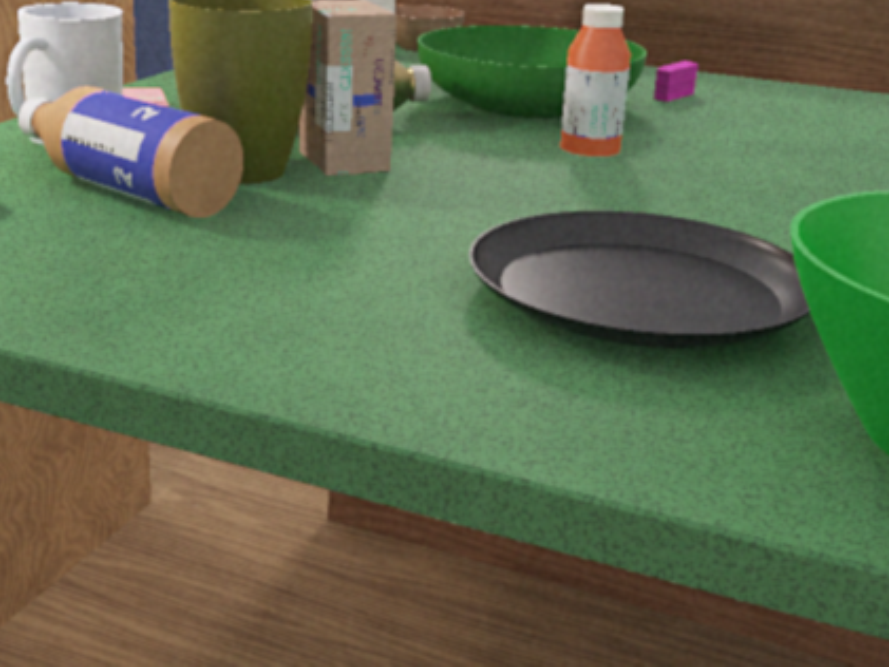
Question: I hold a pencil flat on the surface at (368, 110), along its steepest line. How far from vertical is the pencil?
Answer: approximately 0 deg

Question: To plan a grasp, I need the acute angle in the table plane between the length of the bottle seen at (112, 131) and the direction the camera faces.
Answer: approximately 54 deg

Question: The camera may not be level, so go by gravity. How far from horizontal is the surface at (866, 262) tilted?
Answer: approximately 64 deg

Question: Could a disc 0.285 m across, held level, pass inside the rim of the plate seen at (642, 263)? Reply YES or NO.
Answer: NO

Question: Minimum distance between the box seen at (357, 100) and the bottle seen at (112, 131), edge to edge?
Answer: approximately 0.093 m

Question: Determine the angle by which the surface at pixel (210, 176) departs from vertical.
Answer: approximately 0 deg

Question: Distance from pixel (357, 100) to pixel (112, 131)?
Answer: approximately 0.183 m

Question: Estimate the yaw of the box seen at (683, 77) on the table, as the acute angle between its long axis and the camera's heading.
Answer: approximately 38 deg

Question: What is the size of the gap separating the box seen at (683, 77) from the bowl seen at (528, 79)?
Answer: approximately 0.034 m

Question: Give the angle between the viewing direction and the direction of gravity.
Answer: approximately 66 deg

